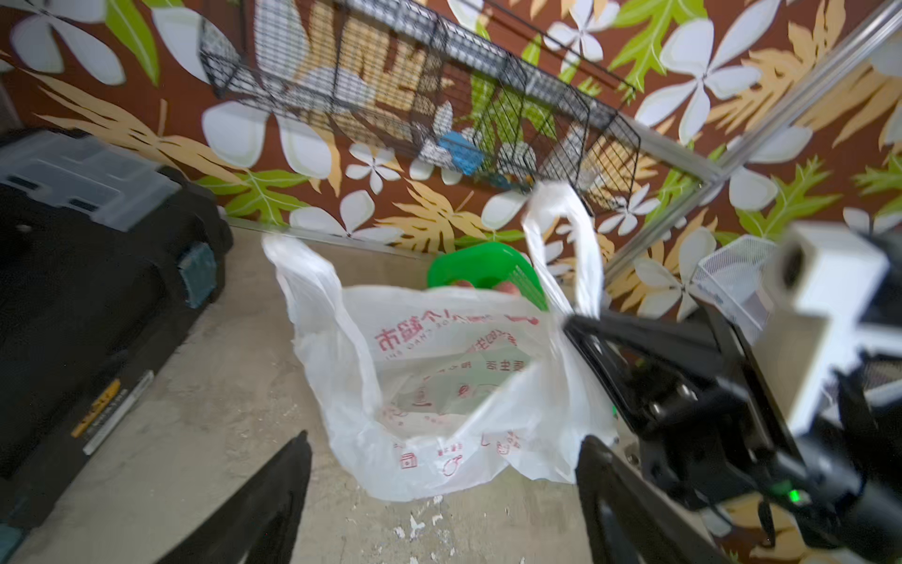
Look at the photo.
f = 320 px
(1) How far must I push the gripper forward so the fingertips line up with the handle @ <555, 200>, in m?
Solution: Close to 0.097m.
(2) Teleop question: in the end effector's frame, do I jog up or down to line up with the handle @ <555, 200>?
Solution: The gripper should go up.
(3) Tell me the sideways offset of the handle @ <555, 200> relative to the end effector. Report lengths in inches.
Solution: Best guess: 2.2in right.
